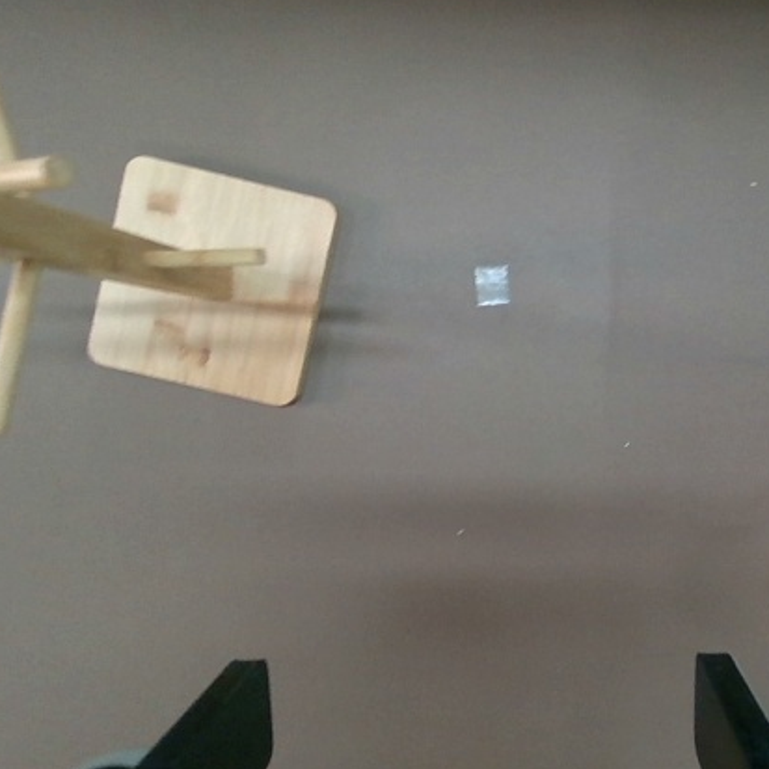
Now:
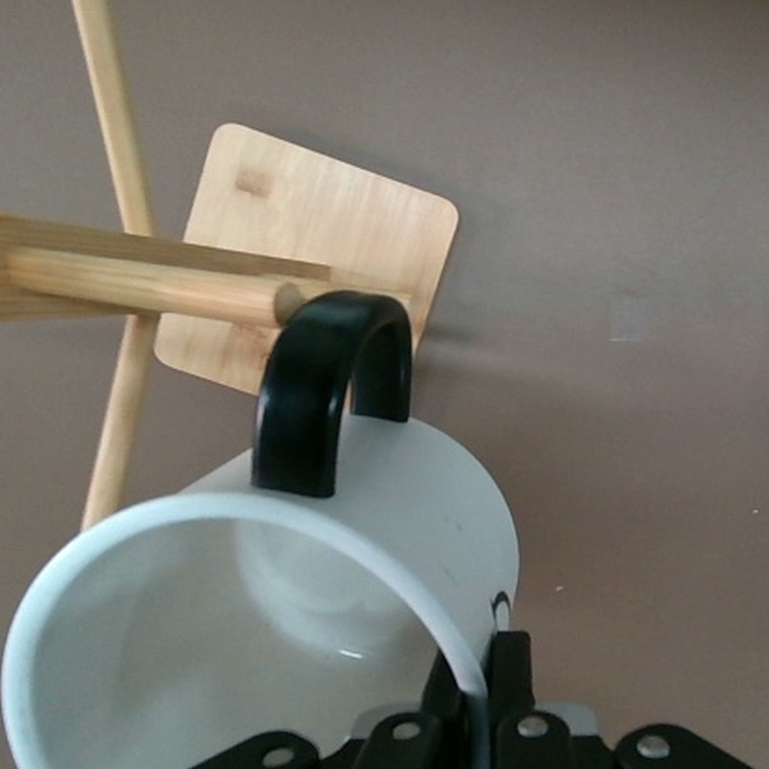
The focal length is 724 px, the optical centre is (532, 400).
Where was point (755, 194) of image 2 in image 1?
[587, 169]
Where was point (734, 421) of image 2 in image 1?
[596, 365]
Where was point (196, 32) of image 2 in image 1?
[107, 86]
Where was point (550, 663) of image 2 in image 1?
[460, 603]
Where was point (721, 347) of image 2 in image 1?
[576, 301]
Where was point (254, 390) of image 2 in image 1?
[175, 377]
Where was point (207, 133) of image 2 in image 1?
[121, 166]
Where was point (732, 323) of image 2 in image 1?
[583, 279]
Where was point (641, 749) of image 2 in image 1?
on the gripper
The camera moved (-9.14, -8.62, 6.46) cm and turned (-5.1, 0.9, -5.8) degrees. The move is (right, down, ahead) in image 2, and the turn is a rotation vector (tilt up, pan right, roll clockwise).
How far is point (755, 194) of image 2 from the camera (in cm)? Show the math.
Same point in image 1: (587, 169)
Lens distortion: small
With the camera's turn undone = (587, 169) rotated by (5.1, -0.9, 5.8) degrees = (604, 103)
Parallax in x = 604 − 755 = -151 px
Pixels from centre = 604 − 532 = 72 px
Depth = (focal length × move right − pixels from centre × move ahead) / parallax = (724 × (-9.14) − 72 × 6.46) / (-151) = (-6617.36 − 465.12) / (-151) = -7082.48 / (-151) = 46.9 cm
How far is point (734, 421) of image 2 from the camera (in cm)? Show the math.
Same point in image 1: (596, 365)
Lens distortion: small
With the camera's turn undone = (596, 365) rotated by (5.1, -0.9, 5.8) degrees = (592, 306)
Parallax in x = 592 − 734 = -142 px
Pixels from centre = 592 − 532 = 60 px
Depth = (focal length × move right − pixels from centre × move ahead) / parallax = (724 × (-9.14) − 60 × 6.46) / (-142) = (-6617.36 − 387.6) / (-142) = -7004.96 / (-142) = 49.3 cm
